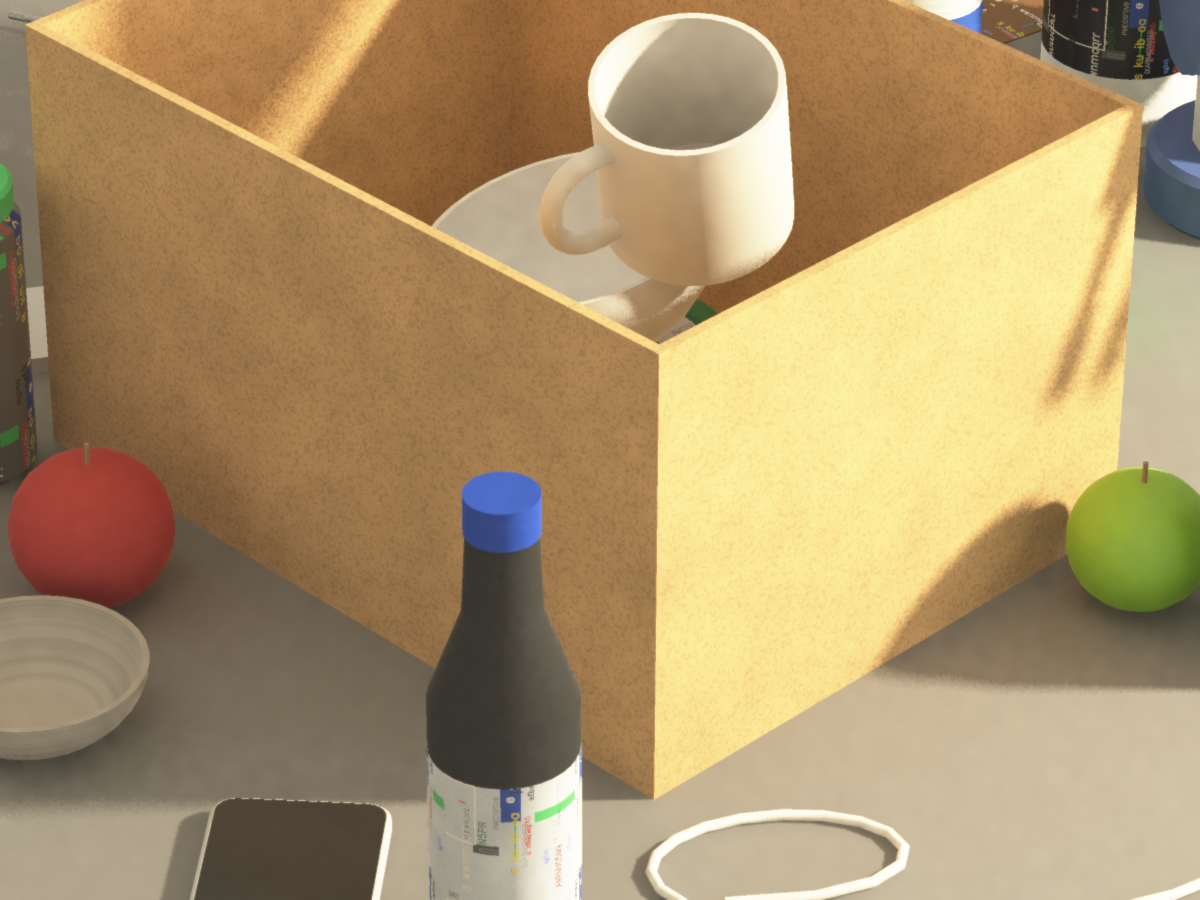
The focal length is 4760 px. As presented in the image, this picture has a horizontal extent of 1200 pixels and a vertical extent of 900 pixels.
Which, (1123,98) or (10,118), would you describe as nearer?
(1123,98)

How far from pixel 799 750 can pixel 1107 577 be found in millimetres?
168

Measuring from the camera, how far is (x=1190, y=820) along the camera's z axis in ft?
6.569

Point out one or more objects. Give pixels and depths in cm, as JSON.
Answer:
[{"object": "mug", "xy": [684, 192], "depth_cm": 205.0}]

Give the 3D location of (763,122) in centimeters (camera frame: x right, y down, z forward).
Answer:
(7.0, -14.0, 204.1)

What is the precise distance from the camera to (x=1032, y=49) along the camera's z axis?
255.9 cm

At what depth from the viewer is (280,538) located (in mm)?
2145

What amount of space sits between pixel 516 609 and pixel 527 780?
0.071 metres

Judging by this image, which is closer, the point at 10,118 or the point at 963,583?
the point at 963,583

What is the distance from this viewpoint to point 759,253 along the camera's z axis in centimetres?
209.4

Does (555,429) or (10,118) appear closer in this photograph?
(555,429)

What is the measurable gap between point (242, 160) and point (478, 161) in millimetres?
347

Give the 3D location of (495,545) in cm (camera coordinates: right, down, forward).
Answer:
(-3.9, 3.6, 178.4)

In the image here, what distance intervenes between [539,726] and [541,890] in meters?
0.078

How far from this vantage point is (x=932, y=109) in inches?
85.23

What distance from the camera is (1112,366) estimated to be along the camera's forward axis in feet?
7.017

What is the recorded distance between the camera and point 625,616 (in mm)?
1979

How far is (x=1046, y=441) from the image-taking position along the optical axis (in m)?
2.124
